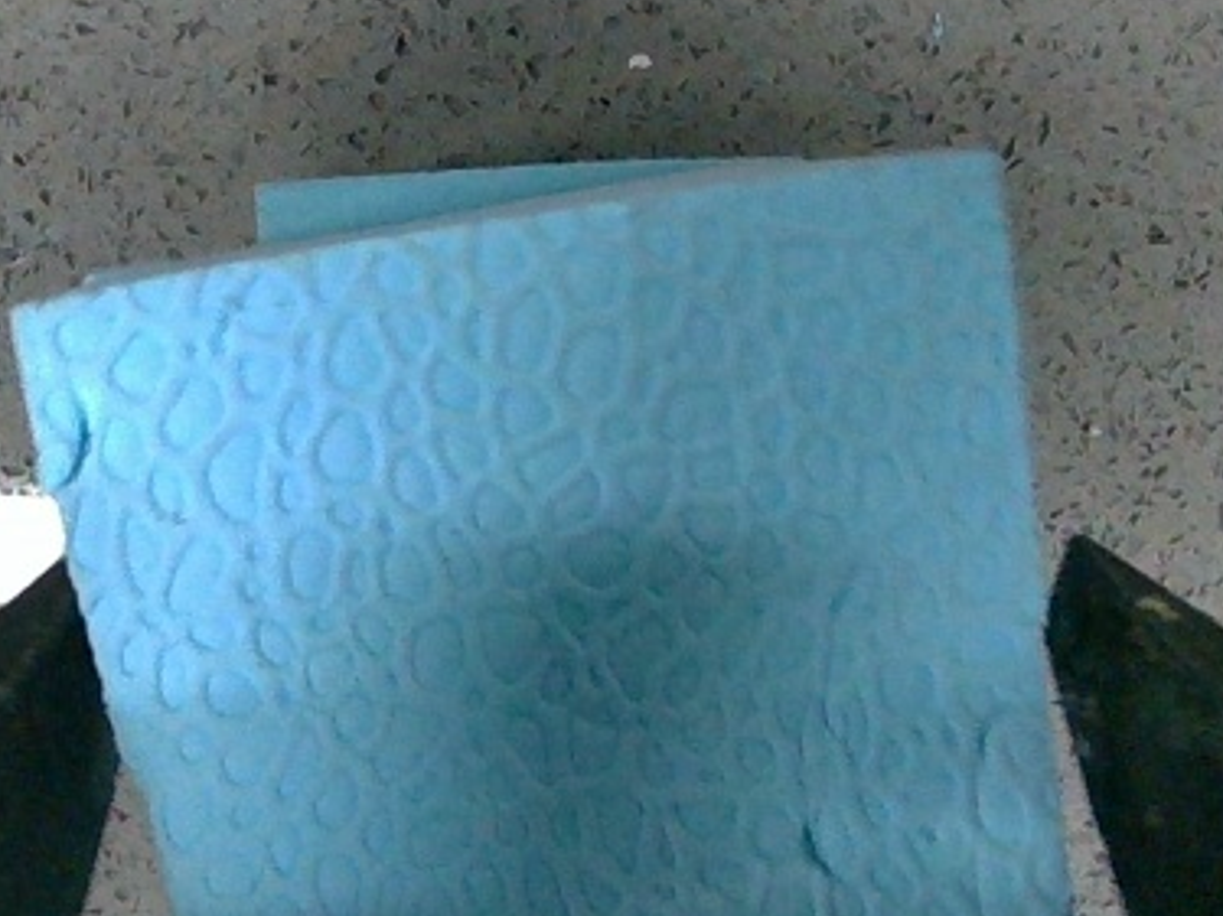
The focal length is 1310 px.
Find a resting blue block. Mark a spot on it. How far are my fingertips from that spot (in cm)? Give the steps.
Where the fingertips would meet: pixel (575, 619), depth ≈ 10.2 cm
Resting blue block: pixel (562, 568), depth ≈ 7.8 cm
Forward = object depth - fingertip depth = 7.8 - 10.2 = -2.4 cm
Right of the fingertips ≈ -0.3 cm
Down from the fingertips ≈ -0.8 cm
Straight-line distance = √(forward² + right² + down²) = √((-2.4)² + (-0.3)² + (-0.8)²) = 2.5 cm
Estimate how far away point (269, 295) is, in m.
0.078
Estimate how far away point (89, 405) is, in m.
0.078
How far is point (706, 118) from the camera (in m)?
0.197
